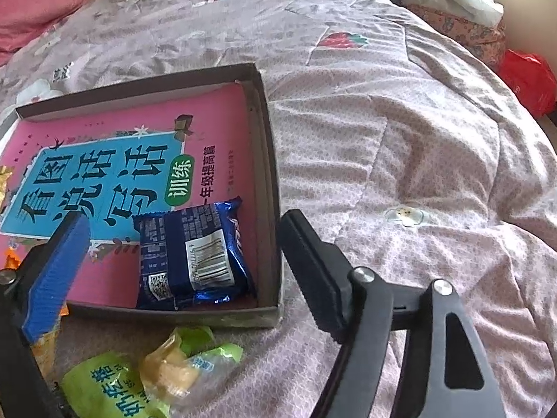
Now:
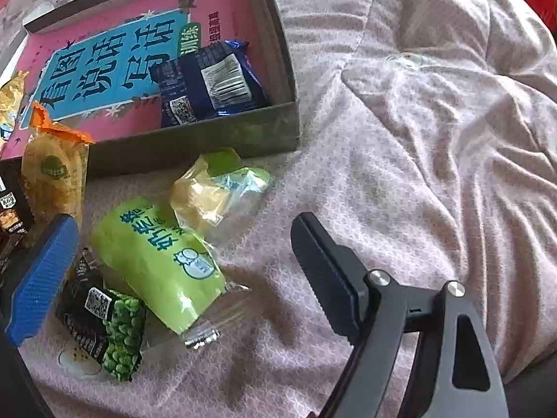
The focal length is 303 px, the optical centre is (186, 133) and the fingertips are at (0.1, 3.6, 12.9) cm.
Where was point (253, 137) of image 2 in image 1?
[229, 322]
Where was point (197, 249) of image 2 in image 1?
out of view
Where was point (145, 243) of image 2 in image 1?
[113, 407]
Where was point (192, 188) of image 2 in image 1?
[161, 369]
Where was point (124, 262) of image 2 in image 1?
[92, 417]
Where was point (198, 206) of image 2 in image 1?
[166, 384]
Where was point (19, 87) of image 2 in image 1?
[1, 187]
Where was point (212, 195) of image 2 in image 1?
[181, 375]
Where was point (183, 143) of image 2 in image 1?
[159, 319]
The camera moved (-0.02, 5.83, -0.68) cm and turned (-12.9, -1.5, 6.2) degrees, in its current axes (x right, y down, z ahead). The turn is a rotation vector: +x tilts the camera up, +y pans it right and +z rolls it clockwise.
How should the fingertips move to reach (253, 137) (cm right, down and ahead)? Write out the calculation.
Match in image 1: (229, 322)
Lens distortion: too large to triangulate
Depth by eye ≈ 15.1 cm
Right of the camera = (x − centre x) × depth / focal length = (253 − 186) × 15.1 / 303 = 3.3 cm
Down from the camera = (y − centre y) × depth / focal length = (137 − 133) × 15.1 / 303 = 0.2 cm
Offset = (right, down, depth) − fingertips = (3.3, 0.2, 15.1) − (0.1, 3.6, 12.9) = (3.2, -3.4, 2.2) cm
Is that point where the fingertips would close? no
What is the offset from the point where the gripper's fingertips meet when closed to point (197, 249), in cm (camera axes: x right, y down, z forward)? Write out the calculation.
Match in image 1: out of view, so can't triangulate
Depth by eye ≈ 12.8 cm
Right of the camera ≈ 0.5 cm
Down from the camera ≈ 5.2 cm
Offset = (right, down, depth) − fingertips = (0.5, 5.2, 12.8) − (0.1, 3.6, 12.9) = (0.4, 1.6, -0.1) cm
Is that point where the fingertips would close? maybe
